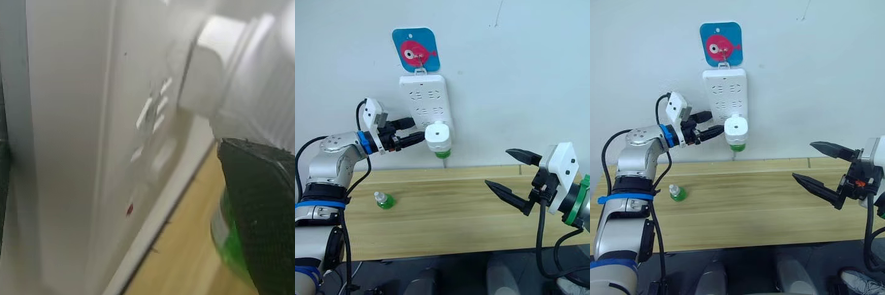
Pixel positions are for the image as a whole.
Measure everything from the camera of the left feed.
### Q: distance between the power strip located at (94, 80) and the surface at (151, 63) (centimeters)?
Somewhere around 2.7 cm.

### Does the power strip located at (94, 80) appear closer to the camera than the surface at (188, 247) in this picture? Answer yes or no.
Yes

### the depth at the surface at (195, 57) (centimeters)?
The surface at (195, 57) sits about 12.1 cm away.

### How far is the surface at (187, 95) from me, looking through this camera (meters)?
Around 0.126 m.

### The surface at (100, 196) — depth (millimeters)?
Looks like 97 mm.

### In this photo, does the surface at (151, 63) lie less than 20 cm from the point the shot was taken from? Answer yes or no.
Yes

